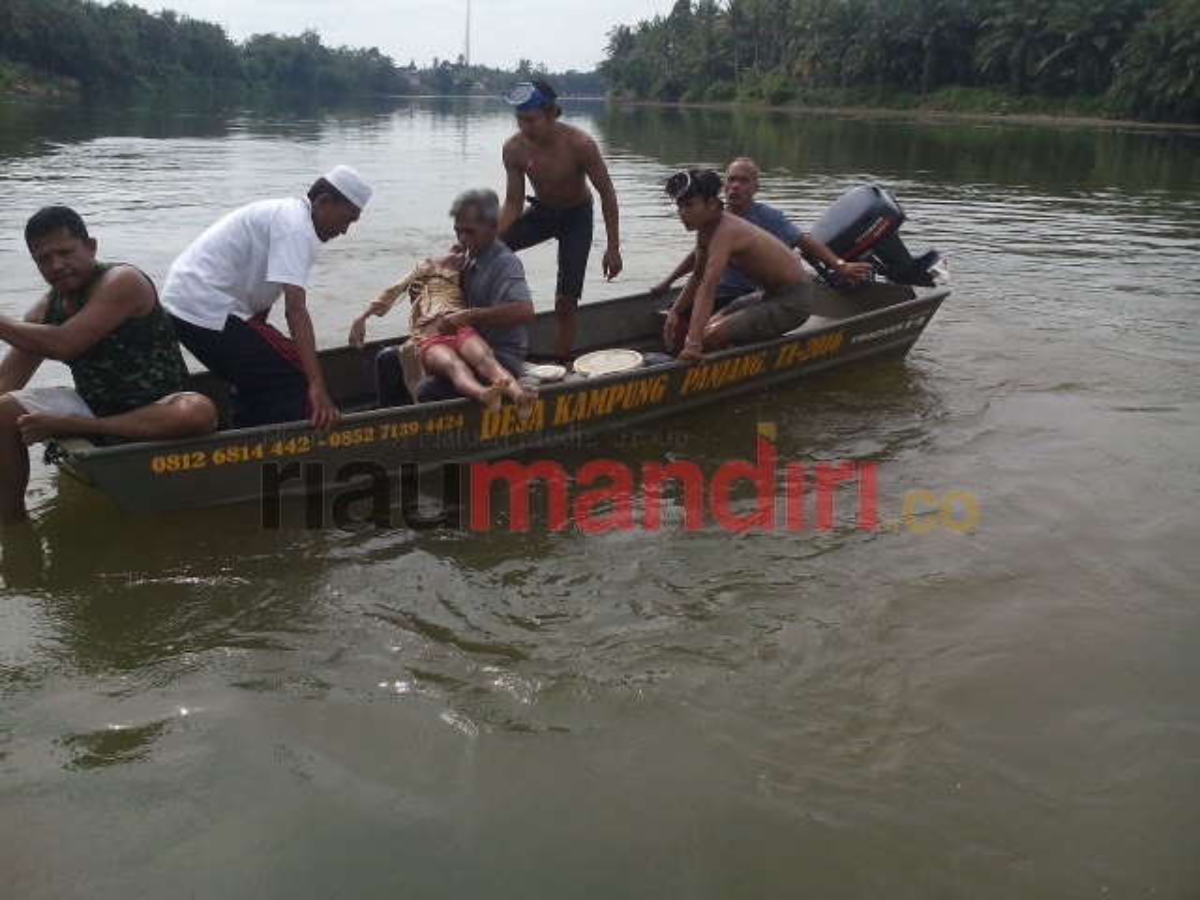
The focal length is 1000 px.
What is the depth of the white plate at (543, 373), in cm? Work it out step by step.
Endpoints: (524, 370), (566, 373)
True size ≈ 26.4 cm
Apparent size = √((566 − 524)² + (373 − 370)²) = 42 px
Distance from the camera = focal length × true size / apparent size = 1000 × 26.4 / 42 = 628.6 cm
